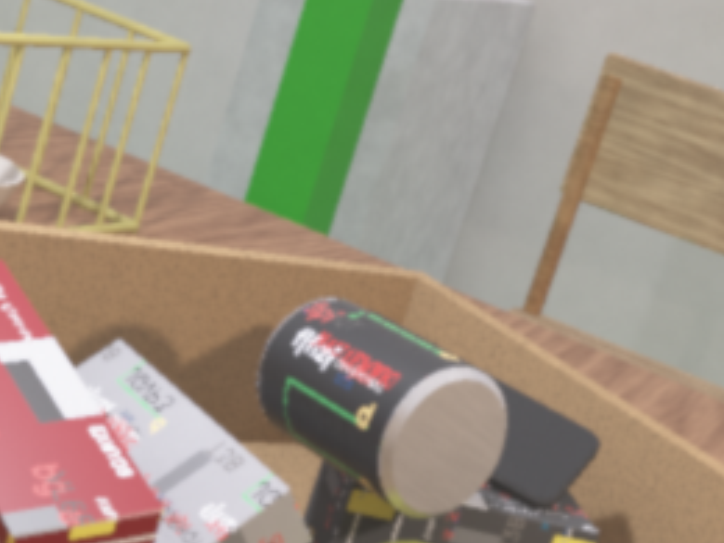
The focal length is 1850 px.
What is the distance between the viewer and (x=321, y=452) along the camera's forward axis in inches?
34.62

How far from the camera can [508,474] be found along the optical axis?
0.93 m

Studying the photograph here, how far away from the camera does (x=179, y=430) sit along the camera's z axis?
0.89 m

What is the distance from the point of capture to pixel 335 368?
2.842ft

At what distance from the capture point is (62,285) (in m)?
1.00

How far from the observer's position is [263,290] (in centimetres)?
108.4
